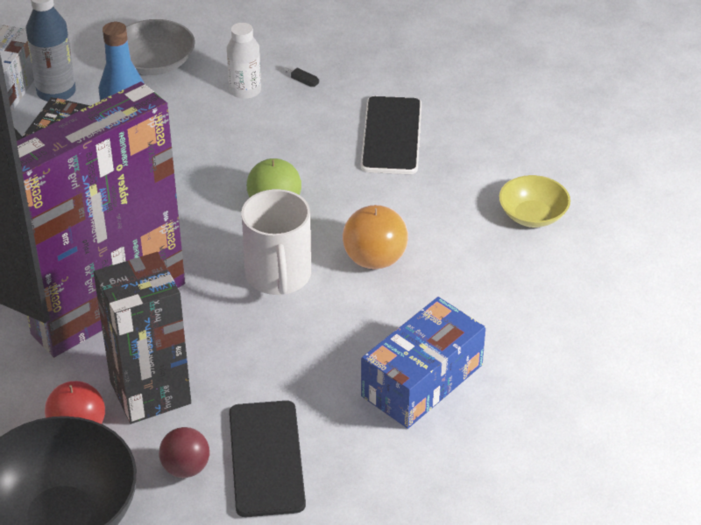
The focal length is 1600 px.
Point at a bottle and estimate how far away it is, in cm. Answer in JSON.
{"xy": [50, 52], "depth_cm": 222.4}
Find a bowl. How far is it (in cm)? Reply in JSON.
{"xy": [159, 45], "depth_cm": 237.4}
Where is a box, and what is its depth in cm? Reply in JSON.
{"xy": [144, 336], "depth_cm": 176.9}
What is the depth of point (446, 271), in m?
2.04
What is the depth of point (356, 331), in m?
1.96
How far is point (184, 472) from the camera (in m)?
1.77
